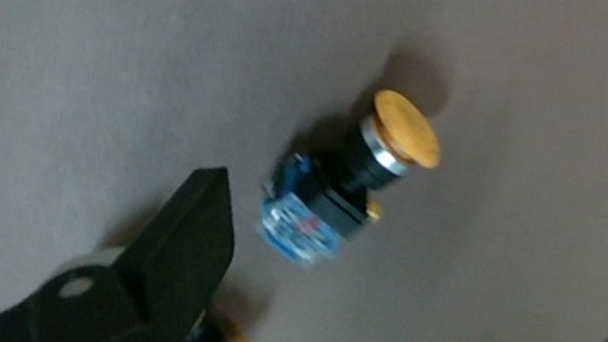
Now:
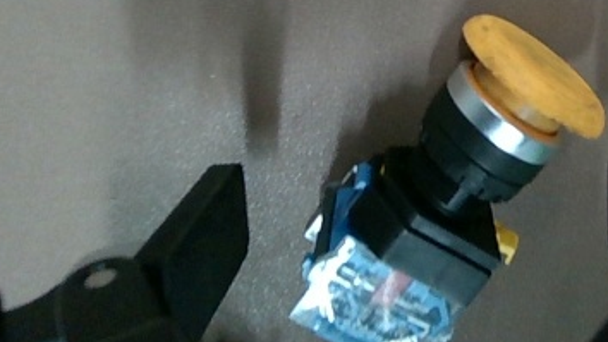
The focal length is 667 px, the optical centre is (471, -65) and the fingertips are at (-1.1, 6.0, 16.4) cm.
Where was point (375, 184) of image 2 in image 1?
[312, 170]
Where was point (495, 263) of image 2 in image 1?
[364, 219]
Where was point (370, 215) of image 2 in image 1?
[305, 185]
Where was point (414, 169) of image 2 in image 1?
[334, 165]
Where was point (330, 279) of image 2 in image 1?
[277, 213]
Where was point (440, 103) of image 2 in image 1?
[354, 134]
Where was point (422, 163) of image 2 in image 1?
[339, 163]
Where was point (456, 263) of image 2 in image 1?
[344, 216]
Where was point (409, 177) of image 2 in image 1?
[330, 169]
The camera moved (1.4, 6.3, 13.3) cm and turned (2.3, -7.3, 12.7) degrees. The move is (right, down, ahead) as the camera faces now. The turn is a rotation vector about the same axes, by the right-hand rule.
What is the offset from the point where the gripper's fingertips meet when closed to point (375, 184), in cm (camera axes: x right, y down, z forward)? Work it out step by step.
Same point in image 1: (312, 170)
Lens distortion: small
With the camera's turn undone = (312, 170) rotated by (-2.3, 7.3, -12.7) degrees = (455, 216)
Disparity in x = 455 − 375 = 80 px
Pixels from centre = 455 − 471 = -16 px
Depth = (focal length × move right − pixels from centre × move ahead) ÷ disparity = (667 × 1.4 − (-16) × 13.3) ÷ 80 = (933.8 − (-212.8)) ÷ 80 = 1146.6 ÷ 80 = 14.3 cm
Right of the camera = (x − centre x) × depth ÷ focal length = (375 − 471) × 14.3 ÷ 667 = -2.1 cm
Down from the camera = (y − centre y) × depth ÷ focal length = (184 − (-65)) × 14.3 ÷ 667 = 5.3 cm
From the fingertips = (right, down, depth) − fingertips = (-2.1, 5.3, 14.3) − (-1.1, 6.0, 16.4) = (-1.0, -0.7, -2.1) cm
Is that point where the fingertips would close? yes
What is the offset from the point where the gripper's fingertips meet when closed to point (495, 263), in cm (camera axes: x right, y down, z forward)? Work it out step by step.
Same point in image 1: (364, 219)
Lens distortion: small, but the shift is too small to rely on once the turn is undone
Depth ≈ 14.8 cm
Right of the camera = (x − centre x) × depth ÷ focal length = (495 − 471) × 14.8 ÷ 667 = 0.5 cm
Down from the camera = (y − centre y) × depth ÷ focal length = (263 − (-65)) × 14.8 ÷ 667 = 7.3 cm
From the fingertips = (right, down, depth) − fingertips = (0.5, 7.3, 14.8) − (-1.1, 6.0, 16.4) = (1.6, 1.3, -1.6) cm
Is that point where the fingertips would close? maybe
